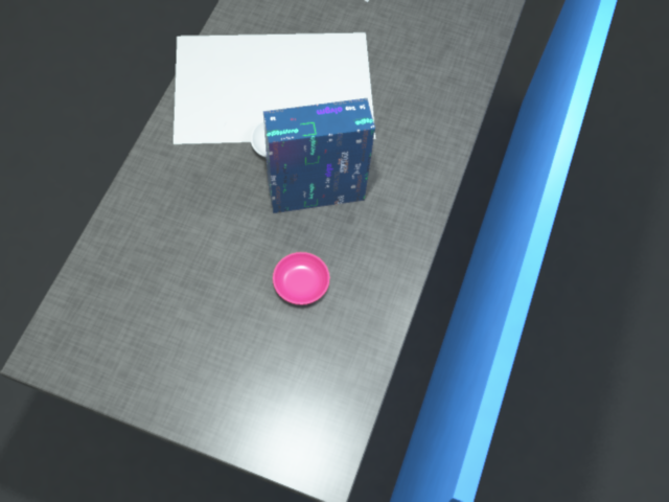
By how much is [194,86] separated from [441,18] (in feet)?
1.743

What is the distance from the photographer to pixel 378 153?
4.848ft

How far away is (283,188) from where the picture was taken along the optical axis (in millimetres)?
1339

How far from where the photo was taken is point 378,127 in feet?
4.933

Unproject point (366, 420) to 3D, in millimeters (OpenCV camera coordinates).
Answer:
(51, 273, 1256)

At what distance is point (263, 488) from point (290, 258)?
76.5 centimetres

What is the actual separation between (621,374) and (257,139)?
118.2 cm

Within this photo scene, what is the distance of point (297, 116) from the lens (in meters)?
1.229

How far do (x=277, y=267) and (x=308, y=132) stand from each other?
0.254m

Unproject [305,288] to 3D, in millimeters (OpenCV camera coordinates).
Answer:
(-50, 64, 1348)

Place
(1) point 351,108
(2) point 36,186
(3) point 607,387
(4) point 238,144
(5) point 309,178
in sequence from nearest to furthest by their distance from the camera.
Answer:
(1) point 351,108 → (5) point 309,178 → (4) point 238,144 → (3) point 607,387 → (2) point 36,186

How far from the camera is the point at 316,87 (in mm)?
1536

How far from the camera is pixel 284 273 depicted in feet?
4.447

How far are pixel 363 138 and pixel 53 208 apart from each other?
125.0cm

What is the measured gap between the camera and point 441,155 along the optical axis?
148.1cm

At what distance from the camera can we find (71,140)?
2277mm

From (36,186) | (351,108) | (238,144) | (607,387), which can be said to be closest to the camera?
(351,108)

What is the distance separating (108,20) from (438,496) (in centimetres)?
204.1

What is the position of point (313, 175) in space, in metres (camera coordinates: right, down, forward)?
(-0.036, -0.128, 1.317)

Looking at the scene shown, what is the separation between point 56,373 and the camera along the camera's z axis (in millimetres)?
1269

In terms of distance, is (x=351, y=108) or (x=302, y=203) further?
(x=302, y=203)

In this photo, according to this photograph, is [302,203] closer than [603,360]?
Yes

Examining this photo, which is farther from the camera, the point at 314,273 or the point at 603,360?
the point at 603,360
